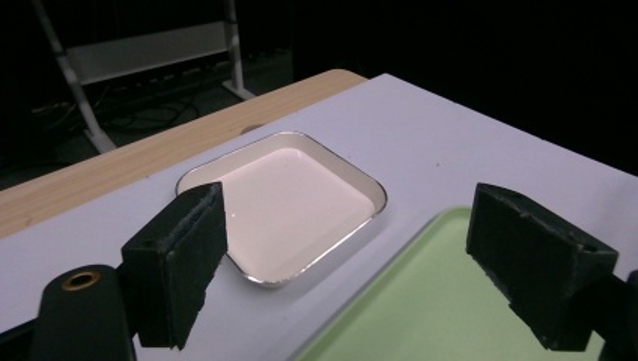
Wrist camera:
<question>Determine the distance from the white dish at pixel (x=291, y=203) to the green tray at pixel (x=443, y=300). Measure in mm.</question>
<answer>152 millimeters</answer>
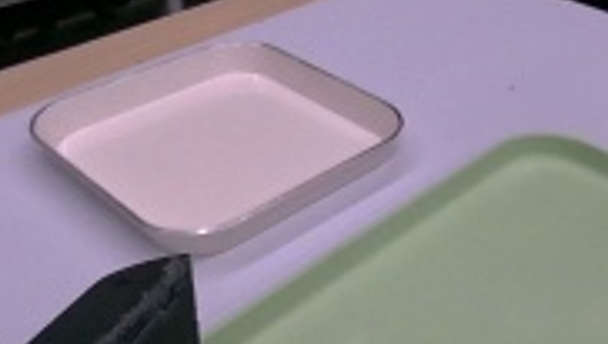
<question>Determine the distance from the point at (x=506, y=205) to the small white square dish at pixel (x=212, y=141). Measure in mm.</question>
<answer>163 millimeters</answer>
